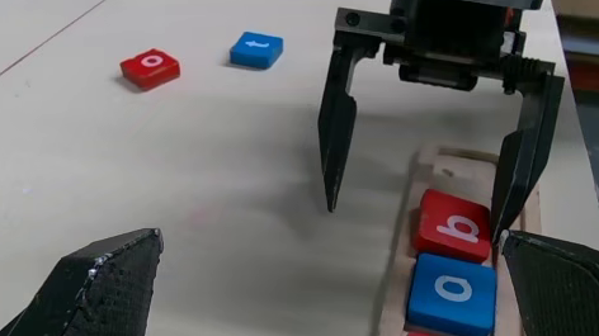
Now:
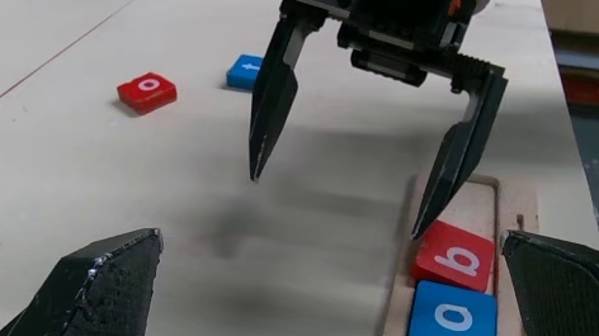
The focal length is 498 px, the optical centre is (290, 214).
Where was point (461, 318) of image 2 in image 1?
[461, 290]
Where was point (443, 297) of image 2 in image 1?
[443, 269]
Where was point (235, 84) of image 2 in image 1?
[238, 61]
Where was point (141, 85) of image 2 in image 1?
[144, 61]
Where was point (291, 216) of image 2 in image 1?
[293, 190]
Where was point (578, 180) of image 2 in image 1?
[580, 158]
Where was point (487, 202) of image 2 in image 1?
[489, 178]
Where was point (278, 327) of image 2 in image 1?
[280, 298]
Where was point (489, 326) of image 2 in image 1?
[488, 297]
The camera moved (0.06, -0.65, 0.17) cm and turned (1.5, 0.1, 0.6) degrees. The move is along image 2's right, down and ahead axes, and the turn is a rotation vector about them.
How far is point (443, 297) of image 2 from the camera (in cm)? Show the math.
Match in image 1: (443, 269)
Lens distortion: small
Corrected for the turn = (443, 269) rotated by (-1.5, -0.1, -0.6) degrees = (443, 281)
Shift in y = 281 - 297 = -16 px
Pixels from centre = 281 - 214 = 67 px
Depth = (focal length * move down - pixels from centre * move ahead) / shift = (498 * (-0.65) - 67 * 0.17) / (-16) = (-323.7 - 11.39) / (-16) = -335.09 / (-16) = 20.9 cm
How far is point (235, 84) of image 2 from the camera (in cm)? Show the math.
Match in image 1: (238, 61)
Lens distortion: small
Corrected for the turn = (238, 61) rotated by (-1.5, -0.1, -0.6) degrees = (236, 76)
Shift in y = 76 - 84 = -8 px, too small to triangulate
Estimated depth ~ 36.3 cm
